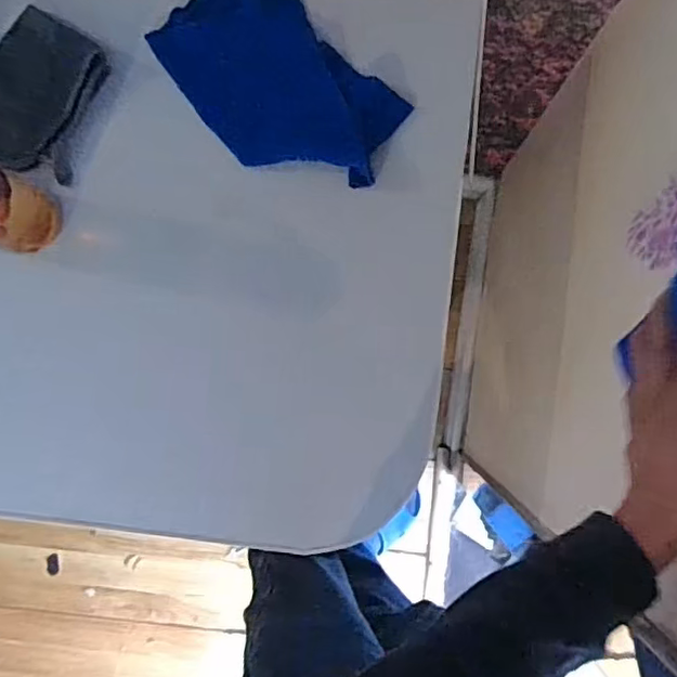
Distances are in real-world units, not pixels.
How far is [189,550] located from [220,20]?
101.6 cm

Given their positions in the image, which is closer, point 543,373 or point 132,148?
point 132,148

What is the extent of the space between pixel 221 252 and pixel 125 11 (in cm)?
25.6

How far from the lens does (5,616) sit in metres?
1.279

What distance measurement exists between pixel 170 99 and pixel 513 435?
606 mm

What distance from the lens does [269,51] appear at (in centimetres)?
61.3

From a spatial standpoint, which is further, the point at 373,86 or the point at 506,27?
the point at 506,27

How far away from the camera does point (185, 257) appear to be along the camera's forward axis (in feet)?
2.077

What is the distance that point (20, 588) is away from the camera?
1.270 m

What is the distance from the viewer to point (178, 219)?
62.3 cm

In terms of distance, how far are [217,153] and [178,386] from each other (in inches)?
9.66

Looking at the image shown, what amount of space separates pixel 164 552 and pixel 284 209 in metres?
0.882

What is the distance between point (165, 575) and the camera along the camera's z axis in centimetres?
127.9

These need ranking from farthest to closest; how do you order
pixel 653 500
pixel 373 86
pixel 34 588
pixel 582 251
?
pixel 34 588, pixel 582 251, pixel 373 86, pixel 653 500

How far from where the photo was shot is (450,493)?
1270mm

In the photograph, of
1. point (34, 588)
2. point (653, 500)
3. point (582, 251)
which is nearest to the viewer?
point (653, 500)

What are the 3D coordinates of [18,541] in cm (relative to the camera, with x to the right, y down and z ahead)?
(-63.4, 40.3, 130.9)

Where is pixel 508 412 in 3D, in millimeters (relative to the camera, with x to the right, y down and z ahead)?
(255, 108, 900)

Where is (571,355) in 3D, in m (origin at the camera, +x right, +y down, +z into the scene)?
(0.269, 0.019, 0.686)

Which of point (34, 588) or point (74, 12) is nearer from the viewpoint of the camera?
point (74, 12)

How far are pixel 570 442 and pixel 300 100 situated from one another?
1.543 feet

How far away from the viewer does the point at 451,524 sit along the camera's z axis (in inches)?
49.80

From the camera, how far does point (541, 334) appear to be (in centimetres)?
76.5
